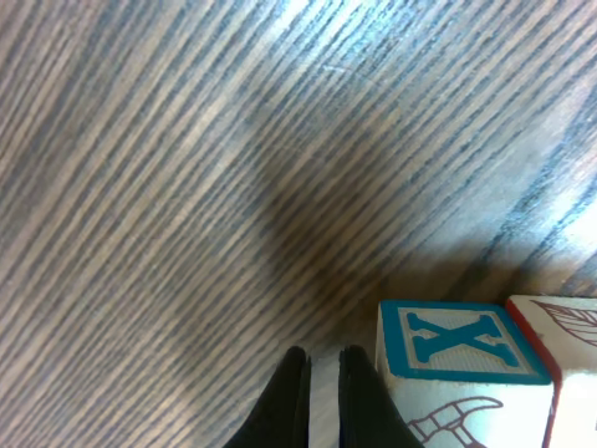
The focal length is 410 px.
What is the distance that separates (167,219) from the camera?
0.104 meters

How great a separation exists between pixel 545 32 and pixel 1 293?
152 mm

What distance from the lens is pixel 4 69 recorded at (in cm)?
10.0

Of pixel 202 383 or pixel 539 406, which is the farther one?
pixel 202 383

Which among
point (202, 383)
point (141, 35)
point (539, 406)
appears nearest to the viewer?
point (539, 406)

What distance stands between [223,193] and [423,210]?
0.048 meters

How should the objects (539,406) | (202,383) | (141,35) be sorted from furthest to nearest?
(202,383) > (141,35) > (539,406)

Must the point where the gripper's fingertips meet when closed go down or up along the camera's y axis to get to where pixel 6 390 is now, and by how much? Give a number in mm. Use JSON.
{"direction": "down", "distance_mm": 18}

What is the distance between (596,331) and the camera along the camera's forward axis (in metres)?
0.078

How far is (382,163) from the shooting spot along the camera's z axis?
0.091 metres

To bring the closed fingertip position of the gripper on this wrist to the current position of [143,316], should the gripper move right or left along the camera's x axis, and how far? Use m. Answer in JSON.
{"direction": "left", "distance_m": 0.047}

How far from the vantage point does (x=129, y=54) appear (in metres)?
0.094

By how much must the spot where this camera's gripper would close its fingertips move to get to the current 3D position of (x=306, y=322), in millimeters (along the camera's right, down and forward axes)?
(-2, -8, 11)

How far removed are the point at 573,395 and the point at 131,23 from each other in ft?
0.384

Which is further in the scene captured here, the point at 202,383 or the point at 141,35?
the point at 202,383

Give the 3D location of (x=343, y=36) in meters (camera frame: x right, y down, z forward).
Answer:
(0.010, -0.040, 0.085)

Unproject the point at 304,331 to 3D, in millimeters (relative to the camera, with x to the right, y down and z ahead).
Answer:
(2, 28, 107)

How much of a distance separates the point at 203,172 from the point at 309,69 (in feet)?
0.114

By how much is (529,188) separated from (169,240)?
0.286 ft

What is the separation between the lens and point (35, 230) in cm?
11.2

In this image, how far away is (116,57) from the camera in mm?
95

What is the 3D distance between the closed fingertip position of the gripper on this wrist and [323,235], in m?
0.031

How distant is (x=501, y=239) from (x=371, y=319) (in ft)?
0.121

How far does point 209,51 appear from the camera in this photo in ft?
0.298

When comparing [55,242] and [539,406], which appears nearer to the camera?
[539,406]

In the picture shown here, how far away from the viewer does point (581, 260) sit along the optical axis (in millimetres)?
90

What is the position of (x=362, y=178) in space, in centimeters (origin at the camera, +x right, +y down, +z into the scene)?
(1.5, -1.0, 9.3)
